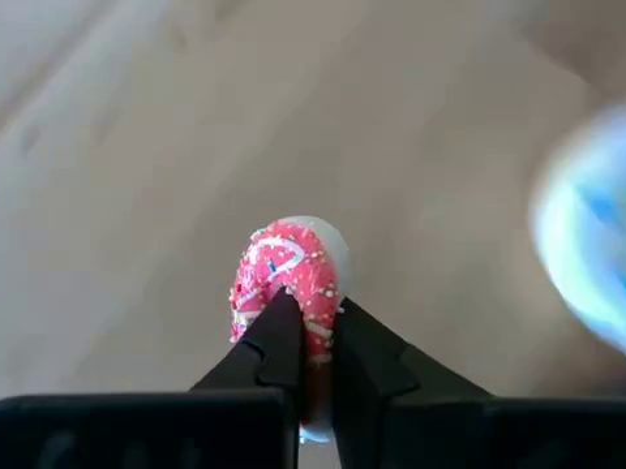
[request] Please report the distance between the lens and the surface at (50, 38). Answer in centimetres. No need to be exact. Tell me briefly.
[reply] Depth: 17 centimeters.
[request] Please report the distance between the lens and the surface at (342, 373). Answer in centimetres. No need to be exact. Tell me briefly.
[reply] Depth: 8 centimeters.
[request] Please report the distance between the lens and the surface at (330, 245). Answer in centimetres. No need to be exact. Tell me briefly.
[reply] Depth: 10 centimeters.
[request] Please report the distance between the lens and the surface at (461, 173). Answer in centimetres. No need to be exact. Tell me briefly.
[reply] Depth: 17 centimeters.
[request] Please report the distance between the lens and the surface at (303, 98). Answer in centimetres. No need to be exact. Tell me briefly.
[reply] Depth: 17 centimeters.
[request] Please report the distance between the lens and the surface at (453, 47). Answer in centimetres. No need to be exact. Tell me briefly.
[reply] Depth: 18 centimeters.
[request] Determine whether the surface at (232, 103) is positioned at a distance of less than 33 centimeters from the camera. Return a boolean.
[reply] true
